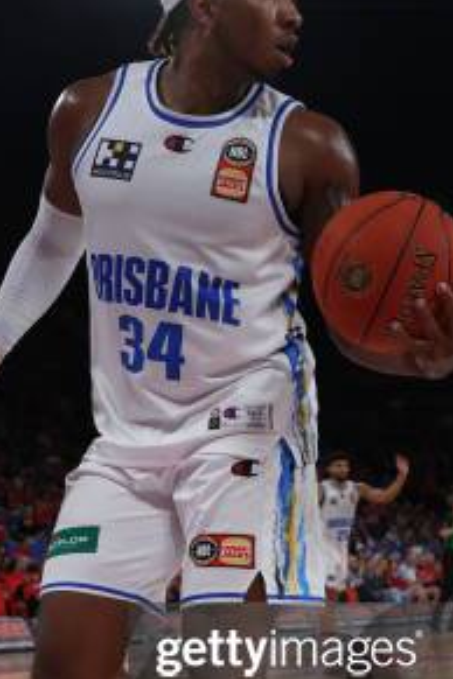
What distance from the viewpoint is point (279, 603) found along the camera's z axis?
2.50m

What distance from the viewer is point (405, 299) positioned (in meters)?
2.45

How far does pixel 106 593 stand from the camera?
2523mm

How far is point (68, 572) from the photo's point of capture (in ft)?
8.34

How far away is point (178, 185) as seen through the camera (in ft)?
8.69

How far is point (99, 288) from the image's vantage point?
2.73 m

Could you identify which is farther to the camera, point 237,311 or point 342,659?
point 342,659

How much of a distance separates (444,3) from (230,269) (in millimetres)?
18506

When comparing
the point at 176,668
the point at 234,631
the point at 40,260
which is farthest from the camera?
the point at 176,668

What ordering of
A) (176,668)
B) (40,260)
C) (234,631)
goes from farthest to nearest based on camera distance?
(176,668) > (40,260) > (234,631)

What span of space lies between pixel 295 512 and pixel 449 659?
9.79m

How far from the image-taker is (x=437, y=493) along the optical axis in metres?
27.7

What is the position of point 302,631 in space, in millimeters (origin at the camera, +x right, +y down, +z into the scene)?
(812, 3120, 13732)

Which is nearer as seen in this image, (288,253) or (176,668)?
(288,253)

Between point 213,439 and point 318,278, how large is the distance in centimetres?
38

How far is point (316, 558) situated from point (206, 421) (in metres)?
0.37

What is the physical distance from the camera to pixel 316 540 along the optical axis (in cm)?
264

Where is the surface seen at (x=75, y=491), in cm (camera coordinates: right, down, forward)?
(-31, 31, 269)

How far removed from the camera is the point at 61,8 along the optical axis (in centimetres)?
1819

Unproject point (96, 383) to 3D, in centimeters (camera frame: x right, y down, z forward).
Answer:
(-28, 10, 278)

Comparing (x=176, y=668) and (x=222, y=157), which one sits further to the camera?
(x=176, y=668)

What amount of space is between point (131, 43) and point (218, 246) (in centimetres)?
1707

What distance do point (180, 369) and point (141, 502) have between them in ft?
0.93
